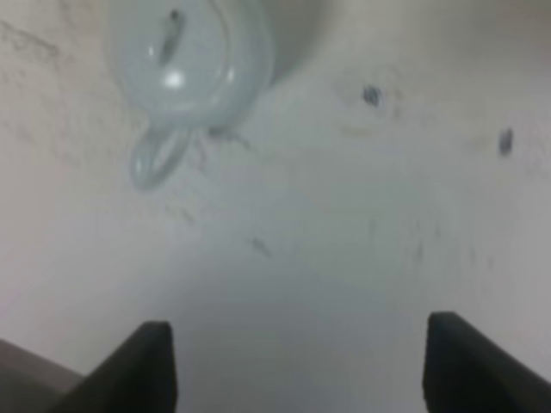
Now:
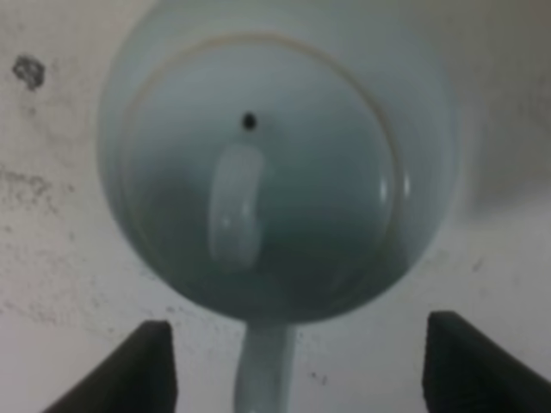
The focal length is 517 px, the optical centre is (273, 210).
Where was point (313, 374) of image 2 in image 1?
[184, 212]
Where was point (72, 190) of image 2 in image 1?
[71, 56]
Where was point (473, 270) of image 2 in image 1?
[287, 166]
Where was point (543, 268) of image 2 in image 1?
[323, 174]
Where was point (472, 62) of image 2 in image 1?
[309, 47]
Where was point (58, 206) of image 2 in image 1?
[59, 64]
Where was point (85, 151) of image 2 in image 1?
[87, 34]
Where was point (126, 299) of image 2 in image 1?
[83, 136]
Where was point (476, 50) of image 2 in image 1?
[312, 41]
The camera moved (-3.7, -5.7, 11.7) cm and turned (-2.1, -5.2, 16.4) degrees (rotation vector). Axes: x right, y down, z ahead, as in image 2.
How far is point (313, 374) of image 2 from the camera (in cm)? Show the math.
In image 1: (184, 212)
Lens distortion: small
Without the rotation = (184, 212) rotated by (2.1, 5.2, -16.4) degrees = (233, 212)
Shift in y = 212 - 374 = -162 px
Pixels from centre = 212 - 210 = 2 px
Depth = (focal length × move down - pixels from centre × move ahead) / shift = (517 × (-5.7) - 2 × 11.7) / (-162) = (-2946.9 - 23.4) / (-162) = -2970.3 / (-162) = 18.3 cm
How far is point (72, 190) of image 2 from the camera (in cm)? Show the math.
In image 1: (71, 56)
Lens distortion: small
Without the rotation = (71, 56) rotated by (2.1, 5.2, -16.4) degrees = (85, 97)
Shift in y = 97 - 190 = -93 px
Pixels from centre = 97 - 210 = -113 px
Depth = (focal length × move down - pixels from centre × move ahead) / shift = (517 × (-5.7) - (-113) × 11.7) / (-93) = (-2946.9 - (-1322.1)) / (-93) = -1624.8 / (-93) = 17.5 cm
